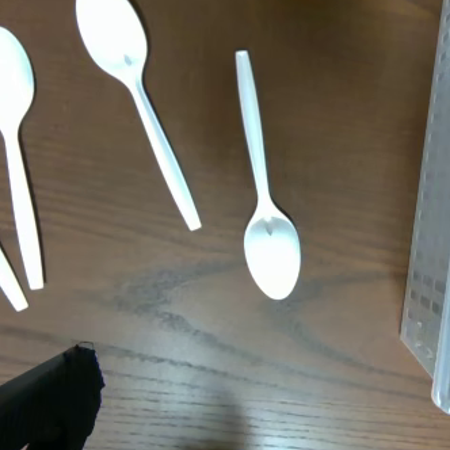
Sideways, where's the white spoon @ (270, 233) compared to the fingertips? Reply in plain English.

Roughly 0.5 inches to the left.

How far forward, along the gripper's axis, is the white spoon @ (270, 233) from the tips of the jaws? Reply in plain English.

Close to 7.6 inches.

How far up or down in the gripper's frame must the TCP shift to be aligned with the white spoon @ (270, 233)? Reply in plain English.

Move 2.8 inches down.

